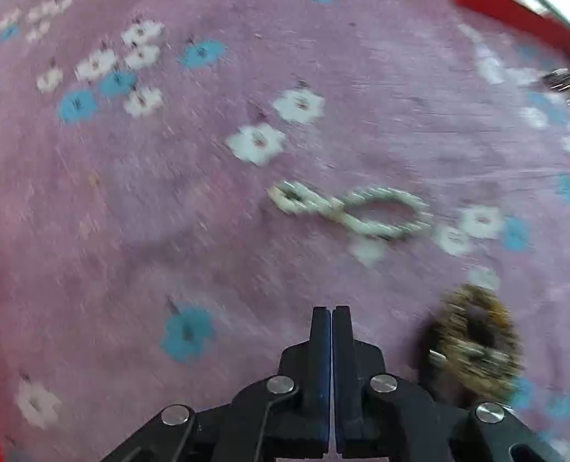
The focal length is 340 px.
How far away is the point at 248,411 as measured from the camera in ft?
0.235

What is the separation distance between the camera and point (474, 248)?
162 millimetres

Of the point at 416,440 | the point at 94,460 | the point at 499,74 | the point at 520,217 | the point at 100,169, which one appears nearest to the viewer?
the point at 416,440

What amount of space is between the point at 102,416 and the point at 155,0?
251mm

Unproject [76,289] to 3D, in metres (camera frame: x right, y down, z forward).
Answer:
(-0.095, 0.026, 0.131)

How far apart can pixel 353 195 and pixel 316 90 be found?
0.218ft

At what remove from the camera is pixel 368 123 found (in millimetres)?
176

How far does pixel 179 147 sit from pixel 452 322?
5.92 inches

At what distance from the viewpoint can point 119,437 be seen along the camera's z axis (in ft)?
0.376

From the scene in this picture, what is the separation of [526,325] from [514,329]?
11 millimetres

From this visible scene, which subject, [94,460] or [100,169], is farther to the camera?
[100,169]

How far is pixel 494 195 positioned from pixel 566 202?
8.1cm

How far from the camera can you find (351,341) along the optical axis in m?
0.096

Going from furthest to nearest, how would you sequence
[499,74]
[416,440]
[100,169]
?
1. [499,74]
2. [100,169]
3. [416,440]

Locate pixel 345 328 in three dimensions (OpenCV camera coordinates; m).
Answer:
(0.019, 0.031, 0.103)

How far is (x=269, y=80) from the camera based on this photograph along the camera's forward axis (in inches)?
6.92

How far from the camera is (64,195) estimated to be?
0.466 feet

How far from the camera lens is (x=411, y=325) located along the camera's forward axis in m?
0.146

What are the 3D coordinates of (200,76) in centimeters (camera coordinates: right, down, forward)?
(-4.9, -8.5, 17.1)

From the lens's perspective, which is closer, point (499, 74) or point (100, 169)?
point (100, 169)

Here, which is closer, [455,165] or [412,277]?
[412,277]

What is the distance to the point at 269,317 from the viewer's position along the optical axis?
0.140m

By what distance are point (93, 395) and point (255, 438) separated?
10.0 centimetres
